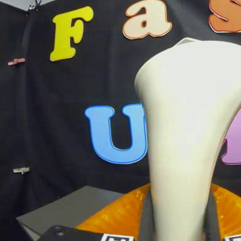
**Which one is closer up, the garment steamer at 188,145 or the spot at 54,86?**
The garment steamer at 188,145

**Which one is closer up, the spot at 25,90 or the spot at 185,31?**
The spot at 185,31

**Which one is closer up, the spot at 23,35 or the spot at 122,135?**
The spot at 122,135

**Is the spot at 7,60 less than 140 centimeters from the camera? Answer yes or no.**
Yes

**From the camera, how far is the spot at 50,195?**
119.5 centimeters

**What's the distance between the garment steamer at 188,145 and the spot at 122,135?**
83.1 centimeters

